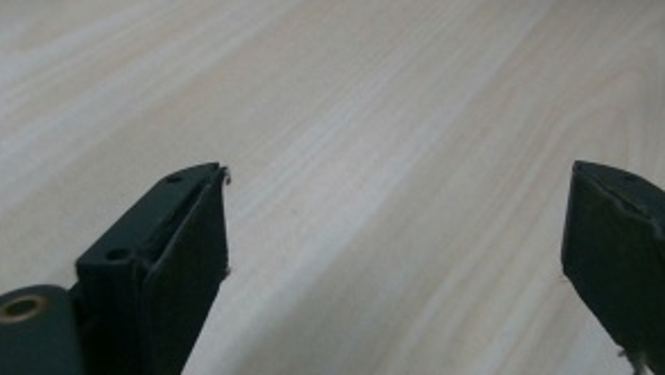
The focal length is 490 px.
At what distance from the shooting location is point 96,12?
18.6 centimetres

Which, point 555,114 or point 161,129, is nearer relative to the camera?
point 161,129

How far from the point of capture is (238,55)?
0.598 ft

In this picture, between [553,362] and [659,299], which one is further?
[553,362]

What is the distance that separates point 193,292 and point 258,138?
0.09 metres

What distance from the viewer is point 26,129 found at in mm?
157

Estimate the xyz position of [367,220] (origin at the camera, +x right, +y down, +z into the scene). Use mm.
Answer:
(11, 10, 153)

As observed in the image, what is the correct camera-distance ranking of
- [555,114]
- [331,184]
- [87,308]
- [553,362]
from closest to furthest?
[87,308]
[553,362]
[331,184]
[555,114]

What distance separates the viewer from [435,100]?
0.18m

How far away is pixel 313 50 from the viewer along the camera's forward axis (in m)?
0.19

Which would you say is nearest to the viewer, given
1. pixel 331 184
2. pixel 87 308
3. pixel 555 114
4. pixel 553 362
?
pixel 87 308

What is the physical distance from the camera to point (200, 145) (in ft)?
0.53

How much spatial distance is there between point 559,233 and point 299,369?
93 millimetres

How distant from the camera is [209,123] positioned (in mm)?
166

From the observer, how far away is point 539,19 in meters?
0.21

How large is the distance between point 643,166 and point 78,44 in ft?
0.69

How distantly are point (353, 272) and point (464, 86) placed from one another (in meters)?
0.09

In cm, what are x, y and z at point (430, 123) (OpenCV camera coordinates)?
(3.6, -2.3, 17.5)

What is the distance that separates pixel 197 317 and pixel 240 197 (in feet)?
0.23

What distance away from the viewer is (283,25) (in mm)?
192

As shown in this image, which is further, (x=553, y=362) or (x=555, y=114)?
(x=555, y=114)

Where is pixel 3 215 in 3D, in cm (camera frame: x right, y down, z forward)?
(-9.2, 0.8, 14.3)

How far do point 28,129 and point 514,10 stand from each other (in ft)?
0.65
